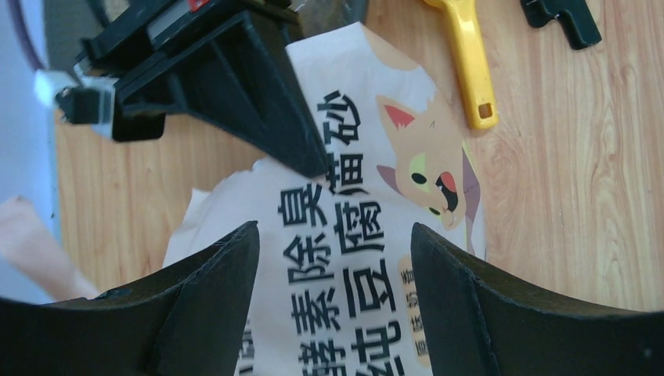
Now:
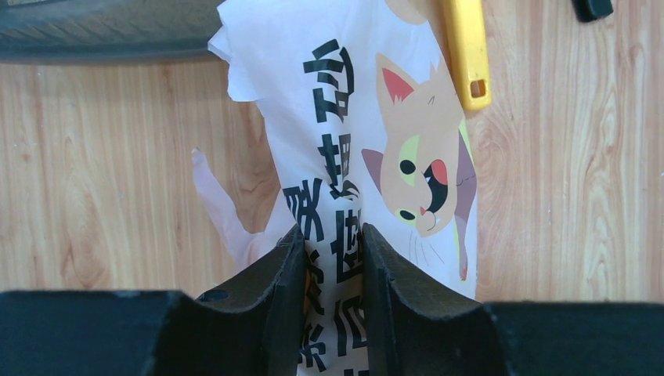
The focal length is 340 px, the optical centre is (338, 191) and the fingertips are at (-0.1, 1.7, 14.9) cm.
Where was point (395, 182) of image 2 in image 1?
[412, 190]
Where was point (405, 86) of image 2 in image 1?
[406, 116]
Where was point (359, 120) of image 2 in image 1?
[369, 143]
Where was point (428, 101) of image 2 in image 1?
[429, 125]
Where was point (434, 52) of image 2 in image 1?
[430, 89]
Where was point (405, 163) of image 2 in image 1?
[416, 175]
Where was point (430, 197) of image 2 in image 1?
[445, 201]
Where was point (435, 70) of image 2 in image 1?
[432, 102]
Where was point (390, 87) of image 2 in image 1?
[393, 117]
